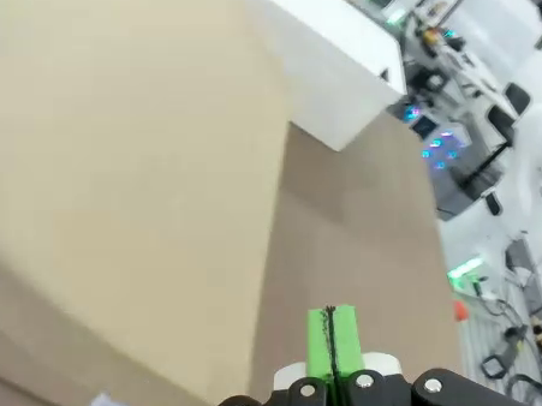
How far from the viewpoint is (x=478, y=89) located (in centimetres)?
232.6

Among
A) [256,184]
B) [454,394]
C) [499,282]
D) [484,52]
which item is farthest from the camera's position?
[484,52]

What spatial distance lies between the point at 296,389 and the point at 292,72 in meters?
0.557

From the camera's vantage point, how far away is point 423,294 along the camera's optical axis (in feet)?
1.809

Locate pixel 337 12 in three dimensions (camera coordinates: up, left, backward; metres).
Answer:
(0.363, -0.120, -0.766)

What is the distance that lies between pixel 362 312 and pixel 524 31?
328.0 cm

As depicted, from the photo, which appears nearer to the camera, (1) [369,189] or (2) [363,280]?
(2) [363,280]

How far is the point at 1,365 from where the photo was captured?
0.790 feet

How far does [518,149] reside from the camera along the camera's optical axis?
2.411ft

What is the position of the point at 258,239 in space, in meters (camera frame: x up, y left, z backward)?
(-0.023, 0.008, -0.277)

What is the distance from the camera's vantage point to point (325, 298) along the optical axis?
1.466 ft

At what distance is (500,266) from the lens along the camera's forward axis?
81.6cm

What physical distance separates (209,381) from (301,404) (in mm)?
123

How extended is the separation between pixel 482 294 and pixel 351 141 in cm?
45.5

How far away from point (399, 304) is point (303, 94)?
0.326 metres

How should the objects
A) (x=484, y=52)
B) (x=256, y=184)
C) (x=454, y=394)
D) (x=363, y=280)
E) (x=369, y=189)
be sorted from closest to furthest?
(x=454, y=394), (x=256, y=184), (x=363, y=280), (x=369, y=189), (x=484, y=52)

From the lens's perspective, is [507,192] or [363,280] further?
[507,192]

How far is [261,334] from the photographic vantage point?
1.236 feet

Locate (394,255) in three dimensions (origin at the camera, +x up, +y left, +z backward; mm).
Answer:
(-71, -168, -572)

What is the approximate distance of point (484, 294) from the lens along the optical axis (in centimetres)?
83.9

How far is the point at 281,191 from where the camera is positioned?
522 mm

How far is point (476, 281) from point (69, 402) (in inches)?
32.17
